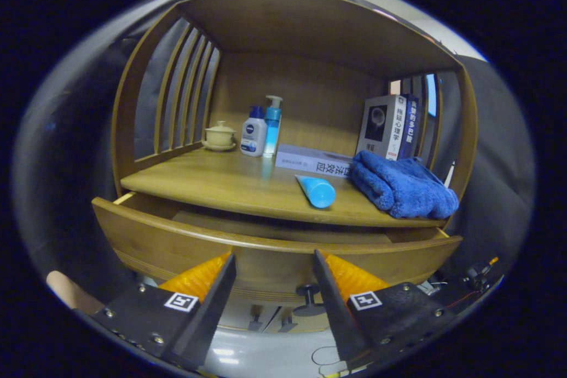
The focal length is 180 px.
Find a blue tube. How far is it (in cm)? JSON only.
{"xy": [316, 190], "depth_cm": 19.6}
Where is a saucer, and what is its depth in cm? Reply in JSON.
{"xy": [219, 148], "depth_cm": 40.6}
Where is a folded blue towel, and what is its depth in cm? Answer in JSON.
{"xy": [400, 187], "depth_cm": 19.8}
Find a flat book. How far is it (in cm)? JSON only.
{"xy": [313, 161], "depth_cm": 36.2}
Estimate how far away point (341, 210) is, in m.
0.213
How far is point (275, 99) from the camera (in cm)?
43.2
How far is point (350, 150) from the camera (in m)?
0.532
